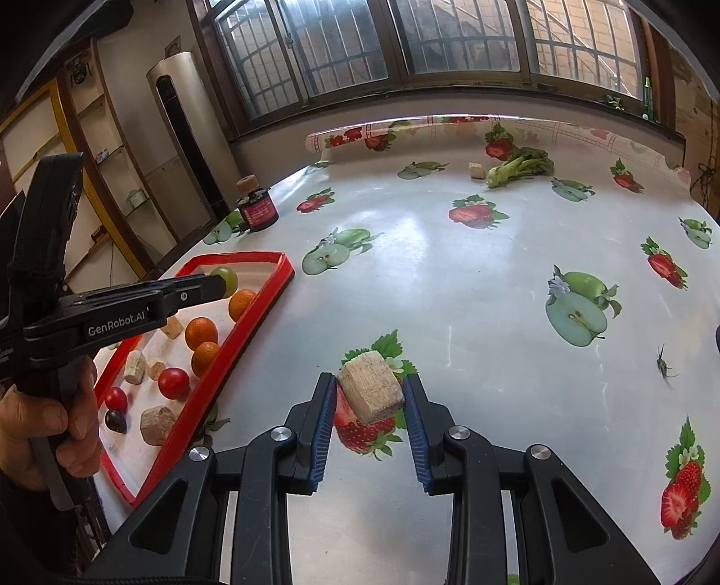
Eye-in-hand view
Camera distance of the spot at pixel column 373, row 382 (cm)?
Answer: about 11.1 cm
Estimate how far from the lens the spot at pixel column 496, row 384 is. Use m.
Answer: about 0.167 m
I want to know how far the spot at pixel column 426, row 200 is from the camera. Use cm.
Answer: about 35.9 cm
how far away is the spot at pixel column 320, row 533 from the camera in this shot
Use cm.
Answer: about 12.5 cm
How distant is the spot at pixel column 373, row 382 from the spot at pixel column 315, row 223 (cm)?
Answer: about 32.4 cm
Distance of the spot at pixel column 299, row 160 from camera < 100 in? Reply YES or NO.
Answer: YES
